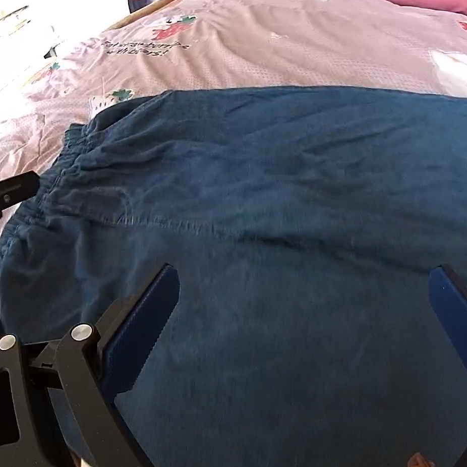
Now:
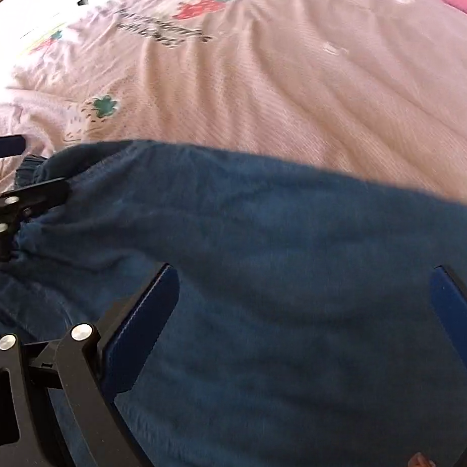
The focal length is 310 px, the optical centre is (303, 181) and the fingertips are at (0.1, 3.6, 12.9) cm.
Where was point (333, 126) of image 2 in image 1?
[285, 71]
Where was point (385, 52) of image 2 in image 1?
[315, 31]
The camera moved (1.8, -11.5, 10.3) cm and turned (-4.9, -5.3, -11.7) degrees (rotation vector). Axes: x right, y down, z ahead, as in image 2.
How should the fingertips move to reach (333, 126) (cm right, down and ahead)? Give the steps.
Same point in image 1: (285, 71)
Lens distortion: too large to triangulate
Depth by eye ≈ 23.6 cm
Right of the camera = (x - centre x) × depth / focal length = (333 - 303) × 23.6 / 310 = 2.3 cm
Down from the camera = (y - centre y) × depth / focal length = (126 - 181) × 23.6 / 310 = -4.2 cm
From the fingertips = (right, down, depth) - fingertips = (2.3, -4.2, 23.6) - (0.1, 3.6, 12.9) = (2.2, -7.8, 10.7) cm
Between the fingers? no
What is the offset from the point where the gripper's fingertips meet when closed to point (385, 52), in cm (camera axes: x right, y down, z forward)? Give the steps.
Same point in image 1: (315, 31)
Lens distortion: too large to triangulate
Depth by eye ≈ 31.1 cm
Right of the camera ≈ 9.0 cm
Down from the camera ≈ -14.2 cm
From the fingertips = (right, down, depth) - fingertips = (9.0, -14.2, 31.1) - (0.1, 3.6, 12.9) = (8.9, -17.8, 18.2) cm
Between the fingers? no
